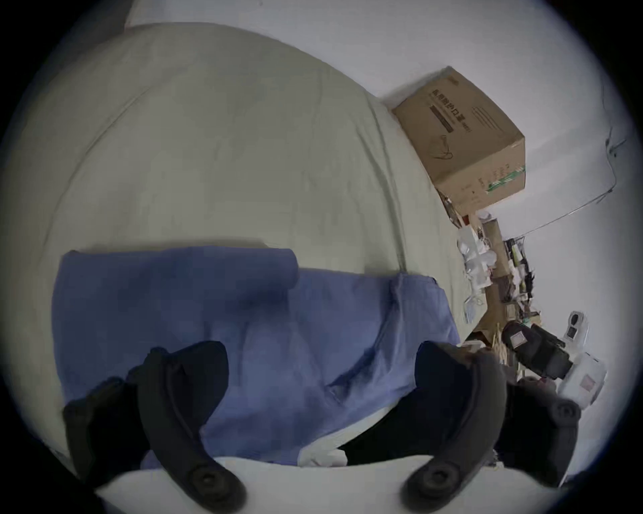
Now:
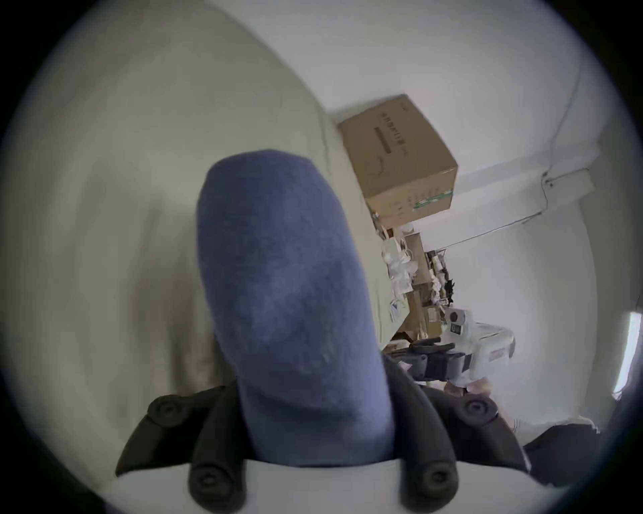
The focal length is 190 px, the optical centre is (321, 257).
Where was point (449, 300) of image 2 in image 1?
[529, 295]
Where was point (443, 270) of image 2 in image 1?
[523, 261]
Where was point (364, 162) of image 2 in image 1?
[427, 145]
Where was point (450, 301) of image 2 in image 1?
[530, 296]
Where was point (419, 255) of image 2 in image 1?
[498, 244]
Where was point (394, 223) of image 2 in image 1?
[469, 208]
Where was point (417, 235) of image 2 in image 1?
[494, 221]
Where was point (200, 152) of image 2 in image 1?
[230, 156]
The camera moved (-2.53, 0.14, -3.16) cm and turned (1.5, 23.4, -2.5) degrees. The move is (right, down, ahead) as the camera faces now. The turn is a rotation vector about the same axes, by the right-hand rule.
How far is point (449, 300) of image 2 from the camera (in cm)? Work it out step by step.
In image 1: (529, 295)
Lens distortion: too large to triangulate
Depth: about 231.1 cm
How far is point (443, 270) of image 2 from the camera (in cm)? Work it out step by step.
In image 1: (523, 261)
Lens distortion: too large to triangulate
Depth: about 252.6 cm
